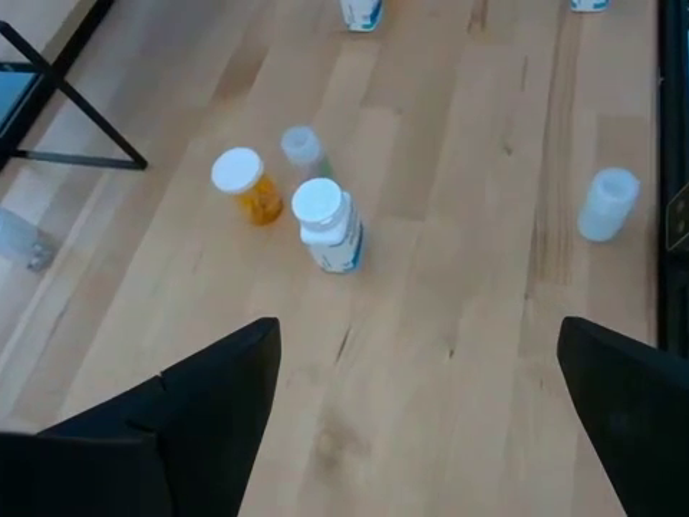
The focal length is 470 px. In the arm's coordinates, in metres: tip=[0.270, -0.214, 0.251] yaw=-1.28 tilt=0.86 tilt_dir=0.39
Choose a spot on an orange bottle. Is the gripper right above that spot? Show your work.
Orange bottle: pixel (244, 187)
Where the gripper would land: (432, 462)
Offset right in the picture: about -0.147 m
Offset up in the picture: about 0.214 m
Picture right, in the arm's axes = (cos(yaw), sin(yaw)) = (cos(-1.28), sin(-1.28)) = (0.287, -0.958)
Picture up, in the arm's axes = (-sin(yaw), cos(yaw)) = (0.958, 0.287)
Move = offset right * picture right + offset up * picture up = -0.147 * (0.287, -0.958) + 0.214 * (0.958, 0.287) = (0.163, 0.202) m
New position = tip + move = (0.270, -0.214) + (0.163, 0.202) = (0.433, -0.012) m
Length of the move = sqrt(0.163^2 + 0.202^2) = 0.260 m
Lined up (within 0.02 m)? 0.260 >= 0.02, so no
